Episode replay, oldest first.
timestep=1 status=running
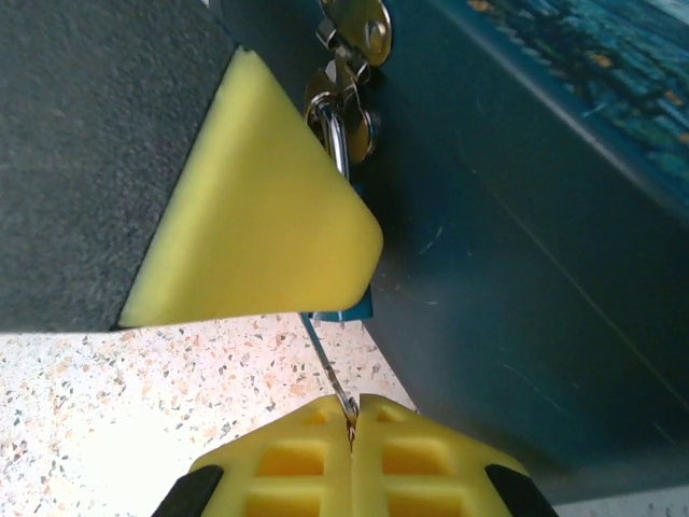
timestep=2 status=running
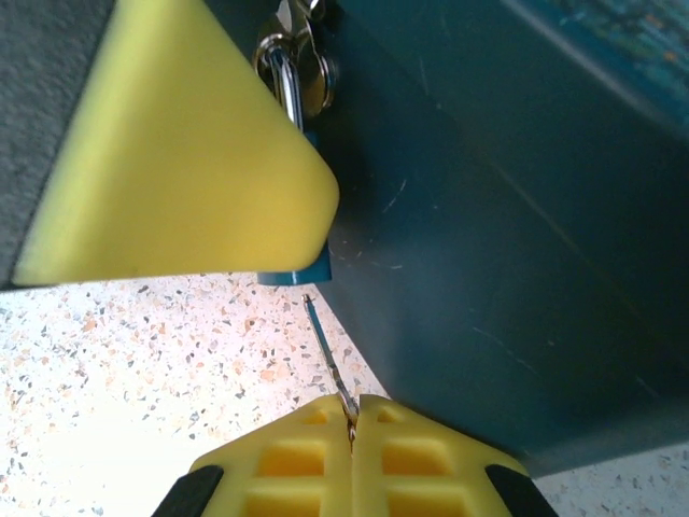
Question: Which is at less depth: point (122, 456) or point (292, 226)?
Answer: point (292, 226)

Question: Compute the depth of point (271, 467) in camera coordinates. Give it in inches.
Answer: 2.8

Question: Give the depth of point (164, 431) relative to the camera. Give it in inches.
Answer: 5.8

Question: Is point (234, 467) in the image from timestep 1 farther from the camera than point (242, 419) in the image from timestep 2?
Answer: Nope.

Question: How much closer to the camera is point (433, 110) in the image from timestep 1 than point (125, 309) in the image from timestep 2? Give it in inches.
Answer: 3.9

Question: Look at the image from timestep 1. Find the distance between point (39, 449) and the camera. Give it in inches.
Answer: 6.2

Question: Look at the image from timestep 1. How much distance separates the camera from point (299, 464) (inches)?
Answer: 2.9

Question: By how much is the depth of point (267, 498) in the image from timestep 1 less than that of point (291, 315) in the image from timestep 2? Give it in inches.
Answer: 3.9

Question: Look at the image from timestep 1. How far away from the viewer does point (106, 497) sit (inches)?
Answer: 5.8

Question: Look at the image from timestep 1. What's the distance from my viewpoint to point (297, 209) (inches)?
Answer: 2.4

